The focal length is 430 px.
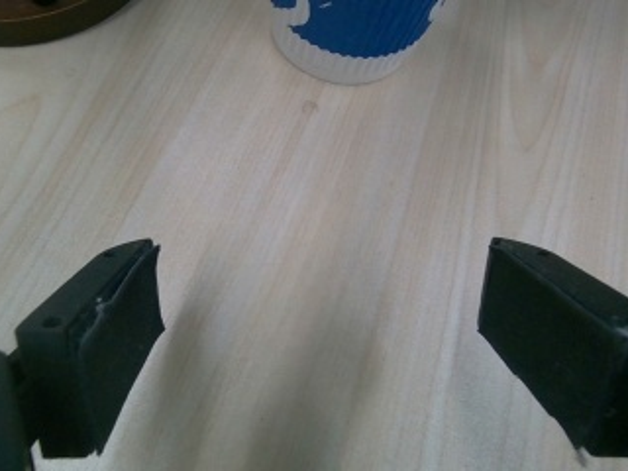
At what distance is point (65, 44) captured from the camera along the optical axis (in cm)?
14.5

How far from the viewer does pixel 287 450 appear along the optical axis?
11.2 centimetres

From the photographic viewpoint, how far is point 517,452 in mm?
124

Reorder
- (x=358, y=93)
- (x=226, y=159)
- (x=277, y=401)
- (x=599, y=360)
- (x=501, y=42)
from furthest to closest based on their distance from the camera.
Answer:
1. (x=501, y=42)
2. (x=358, y=93)
3. (x=226, y=159)
4. (x=277, y=401)
5. (x=599, y=360)

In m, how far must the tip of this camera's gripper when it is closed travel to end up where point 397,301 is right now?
0.034

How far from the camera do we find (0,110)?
0.432 ft

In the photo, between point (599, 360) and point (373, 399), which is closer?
point (599, 360)

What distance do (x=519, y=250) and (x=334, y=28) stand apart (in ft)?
0.303

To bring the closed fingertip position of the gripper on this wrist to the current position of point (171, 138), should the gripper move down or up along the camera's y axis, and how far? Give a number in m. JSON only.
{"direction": "up", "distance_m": 0.040}

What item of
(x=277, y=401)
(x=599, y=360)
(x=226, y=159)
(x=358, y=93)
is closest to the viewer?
(x=599, y=360)

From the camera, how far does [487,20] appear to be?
18.8 centimetres

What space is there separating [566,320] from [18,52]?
7.03 inches

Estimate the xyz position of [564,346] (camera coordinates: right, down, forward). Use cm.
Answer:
(4.1, 1.8, 7.4)

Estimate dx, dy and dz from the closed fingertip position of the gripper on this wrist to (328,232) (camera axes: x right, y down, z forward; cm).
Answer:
(0.4, -0.8, 2.3)

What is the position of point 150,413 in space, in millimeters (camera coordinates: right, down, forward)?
(-44, 47, 109)

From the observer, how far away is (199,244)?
128mm

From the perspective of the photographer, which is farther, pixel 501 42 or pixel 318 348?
pixel 501 42

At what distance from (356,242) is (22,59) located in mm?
132

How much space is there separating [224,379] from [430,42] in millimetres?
152

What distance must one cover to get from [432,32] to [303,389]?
0.150 m

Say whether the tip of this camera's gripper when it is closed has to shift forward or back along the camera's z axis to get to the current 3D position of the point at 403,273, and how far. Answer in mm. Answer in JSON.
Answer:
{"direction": "forward", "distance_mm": 23}

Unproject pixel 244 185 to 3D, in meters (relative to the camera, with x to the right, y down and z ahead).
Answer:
(-0.023, -0.016, 0.138)

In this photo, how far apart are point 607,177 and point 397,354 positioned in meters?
0.108

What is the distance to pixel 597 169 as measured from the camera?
0.167m

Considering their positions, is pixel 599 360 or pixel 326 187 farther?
pixel 326 187

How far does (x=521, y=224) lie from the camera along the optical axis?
15.1cm

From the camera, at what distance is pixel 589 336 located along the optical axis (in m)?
0.069
